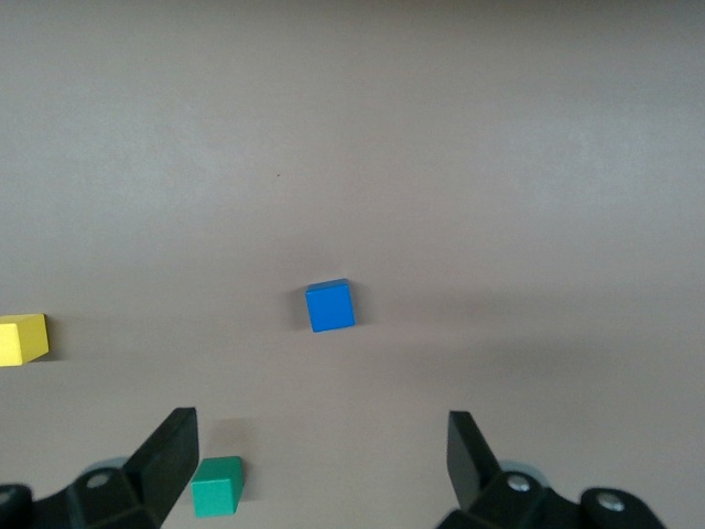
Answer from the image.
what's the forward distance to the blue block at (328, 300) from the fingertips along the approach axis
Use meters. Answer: About 0.329 meters, forward only.
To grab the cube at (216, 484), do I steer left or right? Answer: I'm going with left.
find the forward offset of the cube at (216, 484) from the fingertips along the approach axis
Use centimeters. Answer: Around 32.8 centimeters forward.
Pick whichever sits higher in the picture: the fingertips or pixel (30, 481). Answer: The fingertips are higher in the picture.
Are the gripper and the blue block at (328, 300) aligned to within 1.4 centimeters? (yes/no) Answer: No.
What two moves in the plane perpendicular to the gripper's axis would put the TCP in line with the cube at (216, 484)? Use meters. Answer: Go 0.156 meters left and 0.246 meters down.
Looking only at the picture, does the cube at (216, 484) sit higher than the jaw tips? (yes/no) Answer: No.
